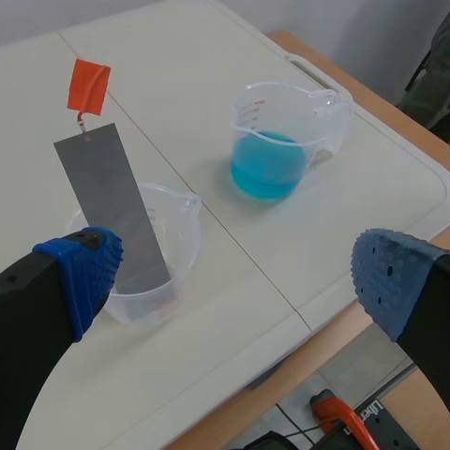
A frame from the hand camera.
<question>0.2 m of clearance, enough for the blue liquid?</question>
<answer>yes</answer>
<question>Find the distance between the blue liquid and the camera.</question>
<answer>about 0.342 m</answer>
